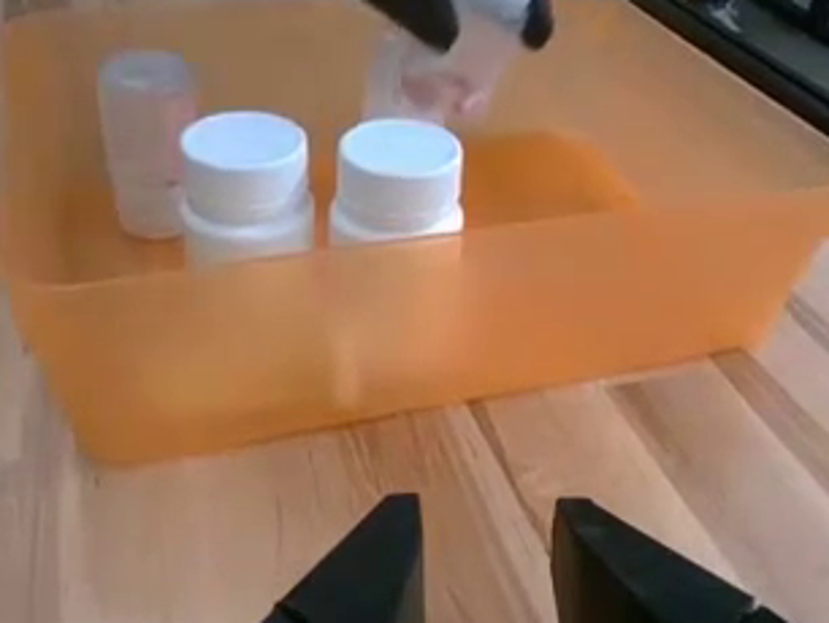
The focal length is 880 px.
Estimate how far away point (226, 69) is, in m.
0.35
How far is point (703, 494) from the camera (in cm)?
25.5
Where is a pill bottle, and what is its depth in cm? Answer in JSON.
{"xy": [247, 209], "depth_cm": 24.4}
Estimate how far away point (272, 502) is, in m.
0.24
